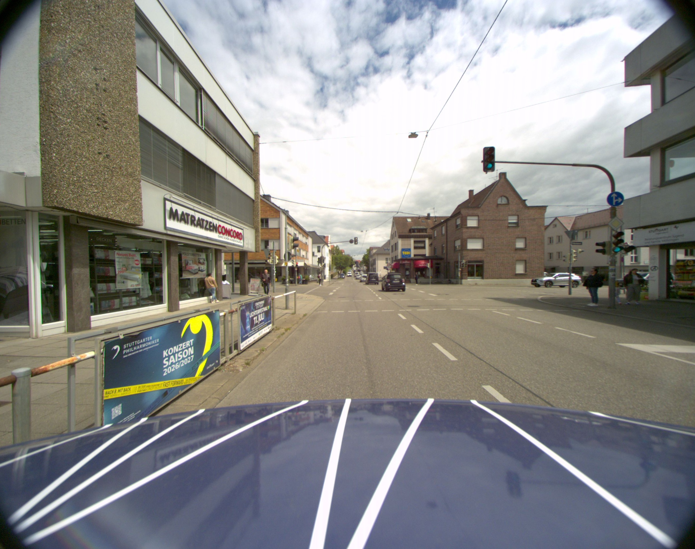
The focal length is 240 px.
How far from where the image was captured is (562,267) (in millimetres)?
38671

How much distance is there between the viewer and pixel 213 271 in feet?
40.7

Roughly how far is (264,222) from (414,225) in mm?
35317

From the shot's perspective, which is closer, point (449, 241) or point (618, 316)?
point (618, 316)

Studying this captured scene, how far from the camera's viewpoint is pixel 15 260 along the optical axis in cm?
542

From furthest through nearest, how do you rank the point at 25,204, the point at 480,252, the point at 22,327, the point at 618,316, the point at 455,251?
the point at 455,251
the point at 480,252
the point at 618,316
the point at 22,327
the point at 25,204

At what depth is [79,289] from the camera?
617cm

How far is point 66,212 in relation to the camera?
5405 mm

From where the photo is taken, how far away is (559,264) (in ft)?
128

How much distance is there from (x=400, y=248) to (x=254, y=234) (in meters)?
42.0

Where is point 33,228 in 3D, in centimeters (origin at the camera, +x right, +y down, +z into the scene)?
(-699, -107, 541)

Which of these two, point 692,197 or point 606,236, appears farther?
point 606,236

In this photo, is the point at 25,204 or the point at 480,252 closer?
the point at 25,204

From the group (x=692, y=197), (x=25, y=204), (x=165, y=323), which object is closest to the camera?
(x=25, y=204)

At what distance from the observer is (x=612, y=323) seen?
7.96 metres

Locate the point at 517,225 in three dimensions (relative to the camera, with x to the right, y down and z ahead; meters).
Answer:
(21.77, -6.63, 31.49)

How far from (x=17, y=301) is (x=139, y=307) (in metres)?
3.75

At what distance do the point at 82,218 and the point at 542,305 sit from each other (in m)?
17.3

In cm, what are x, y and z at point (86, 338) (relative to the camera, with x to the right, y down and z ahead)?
(-655, 153, 609)

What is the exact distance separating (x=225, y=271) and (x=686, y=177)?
4628 cm

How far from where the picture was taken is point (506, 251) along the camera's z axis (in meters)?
31.6

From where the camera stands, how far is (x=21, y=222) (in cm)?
532

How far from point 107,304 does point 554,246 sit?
174 ft
